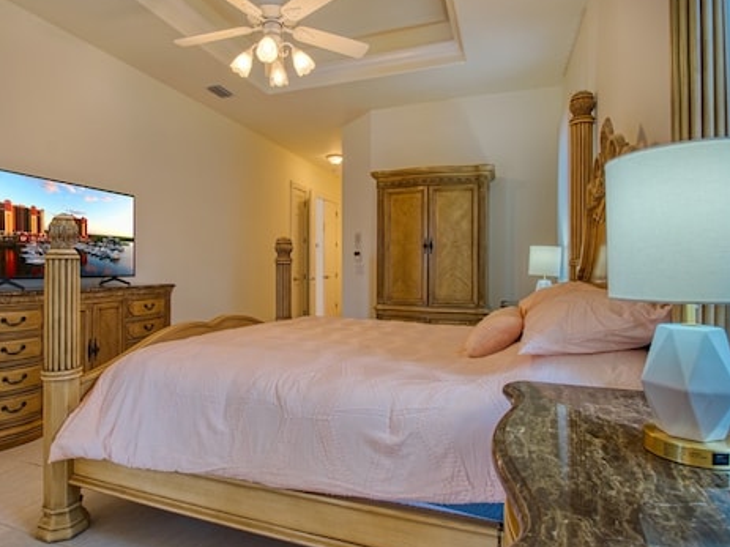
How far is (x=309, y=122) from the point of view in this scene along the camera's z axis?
5.43 meters

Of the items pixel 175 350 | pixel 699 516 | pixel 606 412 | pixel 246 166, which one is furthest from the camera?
pixel 246 166

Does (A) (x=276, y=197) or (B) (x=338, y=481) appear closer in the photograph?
(B) (x=338, y=481)

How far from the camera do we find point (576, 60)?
3614 mm

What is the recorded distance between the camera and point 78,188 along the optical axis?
3.19 m

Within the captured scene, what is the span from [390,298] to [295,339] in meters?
2.47

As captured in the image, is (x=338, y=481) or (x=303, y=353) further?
(x=303, y=353)

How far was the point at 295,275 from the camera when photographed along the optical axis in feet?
23.2

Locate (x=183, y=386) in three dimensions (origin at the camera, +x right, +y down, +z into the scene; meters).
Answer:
(-0.65, 0.40, 1.62)

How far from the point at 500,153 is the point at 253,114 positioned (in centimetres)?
270

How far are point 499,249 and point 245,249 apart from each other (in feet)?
9.64

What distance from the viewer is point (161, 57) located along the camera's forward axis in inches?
146

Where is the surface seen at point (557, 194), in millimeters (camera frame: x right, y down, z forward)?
(1775, -741, 4508)

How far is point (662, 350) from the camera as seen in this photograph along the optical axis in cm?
90

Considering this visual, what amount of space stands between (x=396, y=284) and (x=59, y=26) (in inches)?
135

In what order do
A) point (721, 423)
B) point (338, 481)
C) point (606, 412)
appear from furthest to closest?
point (338, 481)
point (606, 412)
point (721, 423)

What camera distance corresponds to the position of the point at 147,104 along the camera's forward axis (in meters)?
4.09

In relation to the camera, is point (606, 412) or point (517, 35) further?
point (517, 35)

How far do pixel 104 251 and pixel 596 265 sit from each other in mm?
3292

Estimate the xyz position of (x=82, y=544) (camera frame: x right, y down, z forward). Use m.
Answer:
(-1.11, 1.06, 1.77)

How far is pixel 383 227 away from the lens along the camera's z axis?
4.58 metres

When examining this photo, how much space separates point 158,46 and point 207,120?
1.40 metres

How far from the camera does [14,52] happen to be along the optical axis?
2927 mm
